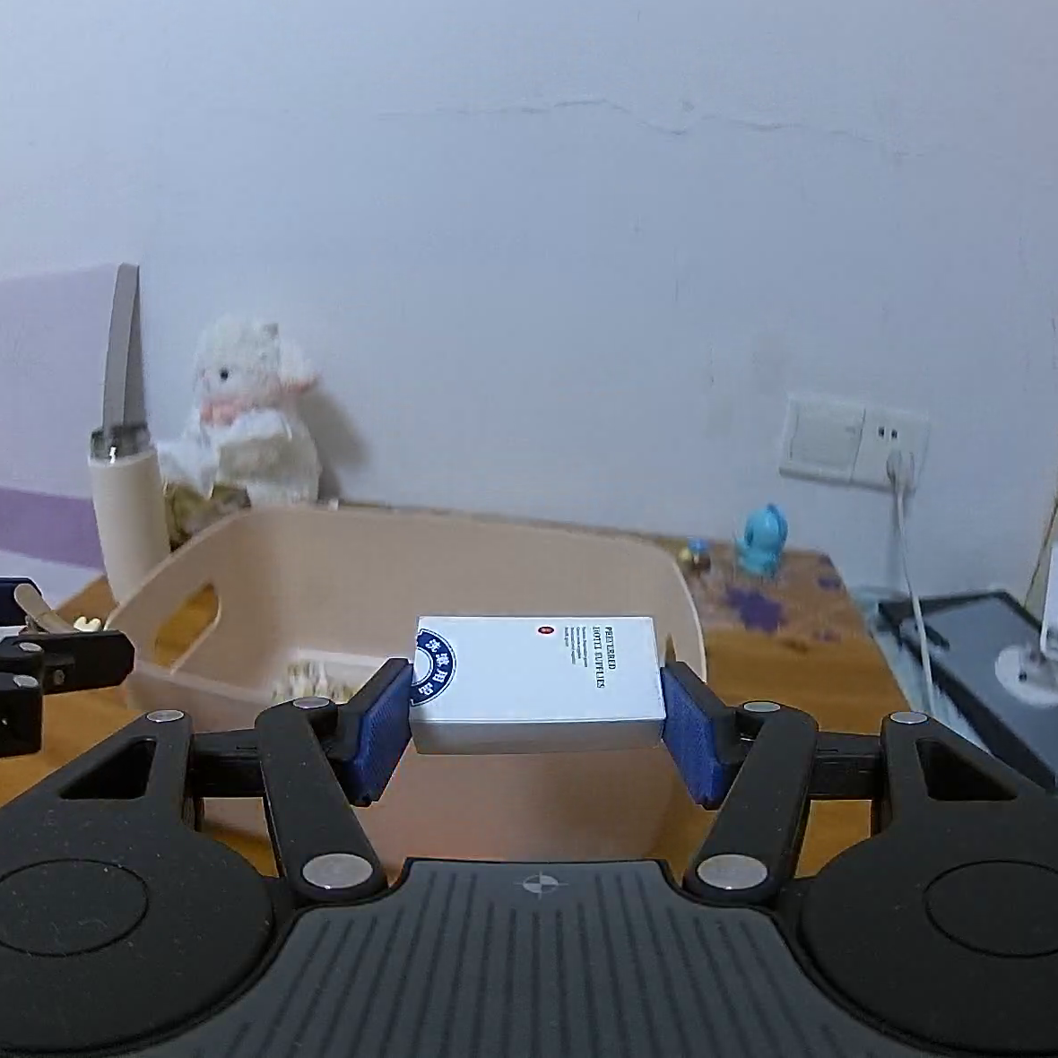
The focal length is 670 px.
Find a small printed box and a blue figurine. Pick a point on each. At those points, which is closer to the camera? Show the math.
Small printed box: at (538, 682), depth ~ 12.8 cm
Blue figurine: at (764, 539), depth ~ 64.9 cm
Depths: 12.8 < 64.9
Closer to the camera: small printed box
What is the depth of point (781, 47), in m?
0.528
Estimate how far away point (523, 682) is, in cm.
12.8
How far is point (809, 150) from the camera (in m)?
0.570
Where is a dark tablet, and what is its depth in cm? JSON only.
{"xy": [1018, 682], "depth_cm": 53.5}
